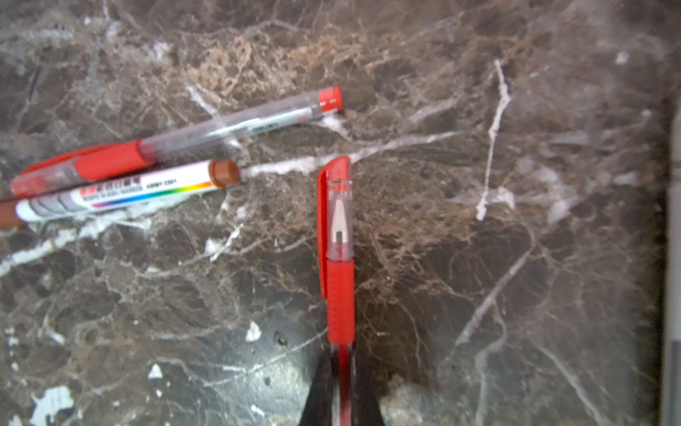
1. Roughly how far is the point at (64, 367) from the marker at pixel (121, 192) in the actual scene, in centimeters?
9
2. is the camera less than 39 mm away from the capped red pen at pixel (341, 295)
no
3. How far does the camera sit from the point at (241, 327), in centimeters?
10
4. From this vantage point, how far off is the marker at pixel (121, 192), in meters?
0.10
